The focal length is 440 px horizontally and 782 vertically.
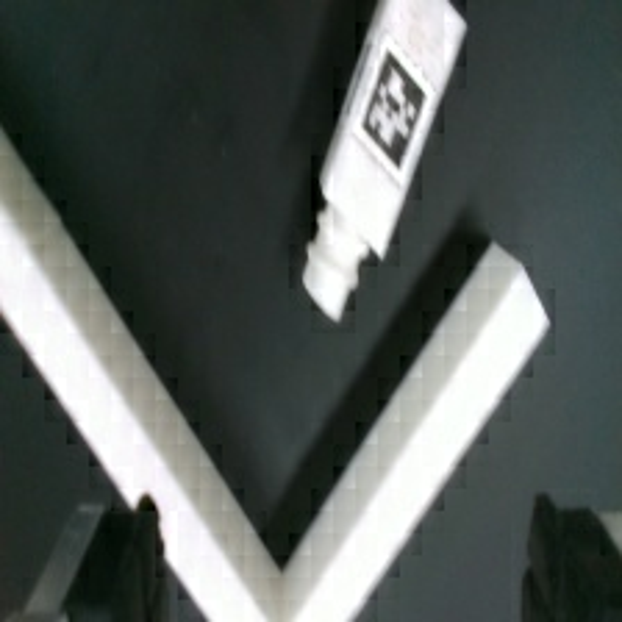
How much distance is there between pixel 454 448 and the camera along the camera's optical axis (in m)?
0.20

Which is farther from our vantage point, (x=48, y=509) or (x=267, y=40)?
(x=48, y=509)

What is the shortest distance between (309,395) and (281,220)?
5.2 centimetres

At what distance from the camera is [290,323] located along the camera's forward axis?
0.22 metres

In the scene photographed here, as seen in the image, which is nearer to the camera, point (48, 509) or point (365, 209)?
point (365, 209)

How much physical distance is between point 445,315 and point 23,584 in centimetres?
23.2

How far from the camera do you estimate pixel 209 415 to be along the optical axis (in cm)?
22.0

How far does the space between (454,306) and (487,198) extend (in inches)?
1.30

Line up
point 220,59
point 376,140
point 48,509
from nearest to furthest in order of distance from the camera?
point 376,140
point 220,59
point 48,509

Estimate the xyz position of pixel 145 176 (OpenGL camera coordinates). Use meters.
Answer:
(-0.078, 0.034, -0.203)

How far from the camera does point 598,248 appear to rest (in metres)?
0.22

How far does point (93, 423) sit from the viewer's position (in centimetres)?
19.0

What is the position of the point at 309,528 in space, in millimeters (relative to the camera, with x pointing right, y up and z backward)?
(-3, -66, -232)

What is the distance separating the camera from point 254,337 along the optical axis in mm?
216

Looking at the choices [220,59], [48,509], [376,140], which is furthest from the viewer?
[48,509]

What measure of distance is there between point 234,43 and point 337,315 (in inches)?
3.25

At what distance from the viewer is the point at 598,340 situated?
8.86 inches

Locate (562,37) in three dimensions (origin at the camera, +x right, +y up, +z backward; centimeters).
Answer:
(11.4, 7.0, -20.3)

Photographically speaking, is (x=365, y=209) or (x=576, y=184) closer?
(x=365, y=209)

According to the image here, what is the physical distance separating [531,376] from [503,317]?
0.05 metres

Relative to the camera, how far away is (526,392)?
22.7 cm

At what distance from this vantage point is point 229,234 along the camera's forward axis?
0.21 m

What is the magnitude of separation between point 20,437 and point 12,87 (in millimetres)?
95
